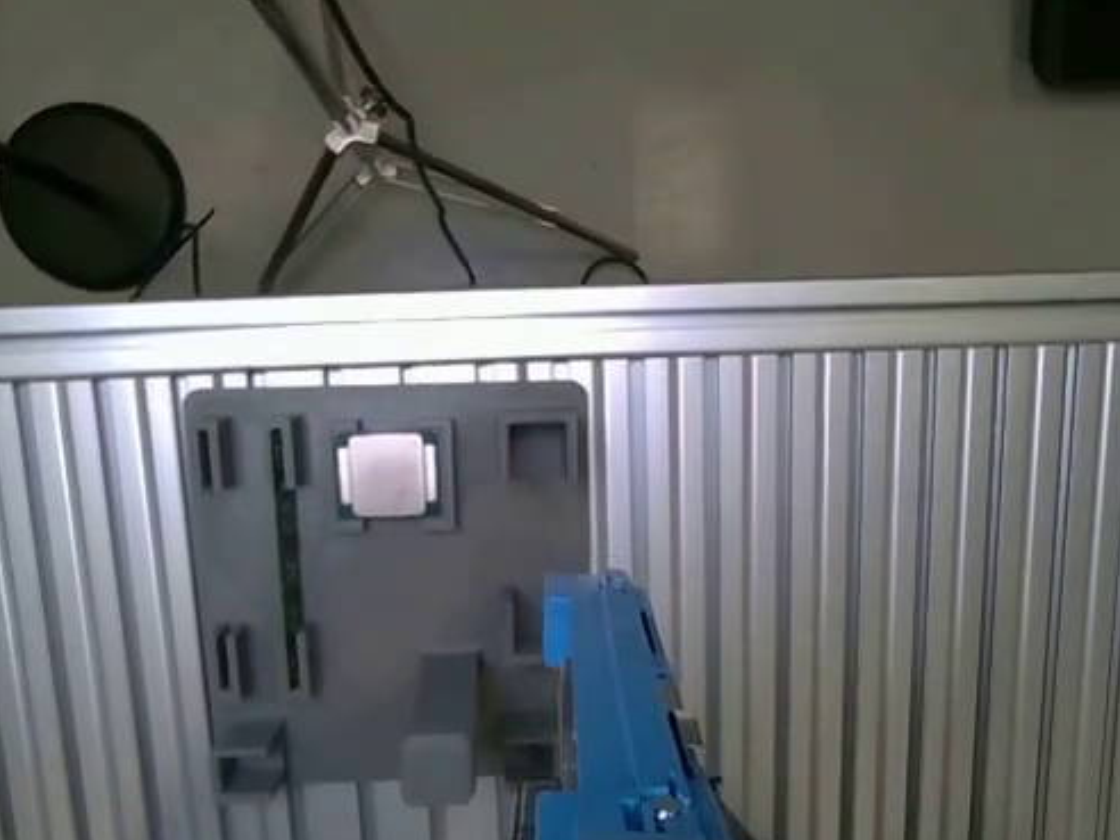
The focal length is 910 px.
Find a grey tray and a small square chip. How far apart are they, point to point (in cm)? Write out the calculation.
Grey tray: at (385, 615), depth ≈ 47.8 cm
Small square chip: at (385, 479), depth ≈ 45.8 cm
Difference across the image ≈ 7.1 cm
Depth difference = 47.8 − 45.8 = 2.0 cm
Straight-line distance = √(difference across the image² + depth difference²) = √(7.1² + 2.0²) = 7.4 cm
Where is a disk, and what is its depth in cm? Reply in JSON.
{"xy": [611, 729], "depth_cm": 15.8}
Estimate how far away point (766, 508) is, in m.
0.493
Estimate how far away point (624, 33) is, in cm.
119.9
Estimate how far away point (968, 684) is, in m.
0.515
